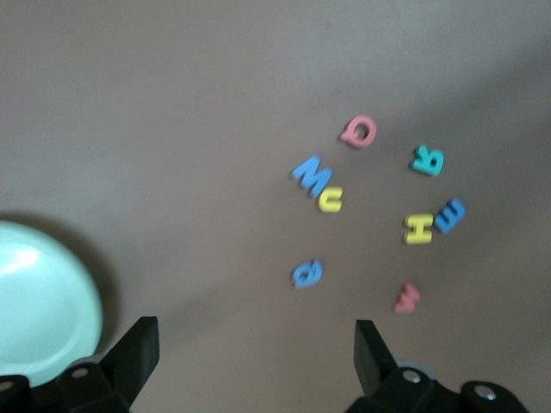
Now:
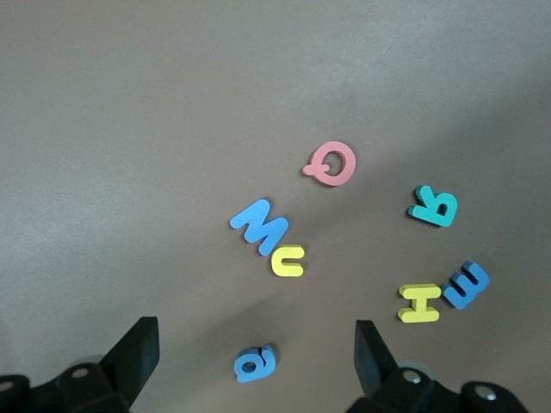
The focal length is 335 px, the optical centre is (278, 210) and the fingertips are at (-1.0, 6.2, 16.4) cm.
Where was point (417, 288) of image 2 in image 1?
[417, 218]
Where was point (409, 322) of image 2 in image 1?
[411, 244]
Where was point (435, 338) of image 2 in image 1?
[428, 255]
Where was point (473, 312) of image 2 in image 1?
[454, 235]
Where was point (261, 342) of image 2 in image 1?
[311, 258]
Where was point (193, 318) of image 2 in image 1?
[264, 241]
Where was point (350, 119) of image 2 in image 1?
[372, 100]
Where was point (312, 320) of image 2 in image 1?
[346, 242]
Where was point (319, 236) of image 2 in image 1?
[351, 182]
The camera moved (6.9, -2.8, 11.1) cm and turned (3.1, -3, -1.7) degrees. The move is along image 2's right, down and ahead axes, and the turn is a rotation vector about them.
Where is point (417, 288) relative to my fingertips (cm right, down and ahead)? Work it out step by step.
Same point in image 1: (417, 218)
Lens distortion: small
Corrected for the turn = (417, 218) rotated by (-3.1, 3, 1.7) degrees = (438, 241)
Shift in y = 241 − 288 = -47 px
Pixels from centre = 241 − 210 = 31 px
Depth = (focal length × move down − pixels from centre × move ahead) ÷ shift = (335 × (-2.8) − 31 × 11.1) ÷ (-47) = (-938 − 344.1) ÷ (-47) = -1282.1 ÷ (-47) = 27.3 cm
Right of the camera ≈ 11.4 cm
Down from the camera ≈ 6.5 cm
Offset = (right, down, depth) − fingertips = (11.4, 6.5, 27.3) − (-1.0, 6.2, 16.4) = (12.4, 0.3, 10.9) cm
Between the fingers? no
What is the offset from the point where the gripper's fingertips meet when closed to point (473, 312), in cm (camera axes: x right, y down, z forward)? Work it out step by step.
Same point in image 1: (454, 235)
Lens distortion: small
Corrected for the turn = (454, 235) rotated by (-3.1, 3, 1.7) degrees = (477, 260)
Shift in y = 260 − 312 = -52 px
Pixels from centre = 260 − 210 = 50 px
Depth = (focal length × move down − pixels from centre × move ahead) ÷ shift = (335 × (-2.8) − 50 × 11.1) ÷ (-52) = (-938 − 555) ÷ (-52) = -1493 ÷ (-52) = 28.7 cm
Right of the camera ≈ 16.9 cm
Down from the camera ≈ 8.9 cm
Offset = (right, down, depth) − fingertips = (16.9, 8.9, 28.7) − (-1.0, 6.2, 16.4) = (17.9, 2.7, 12.3) cm
Between the fingers? no
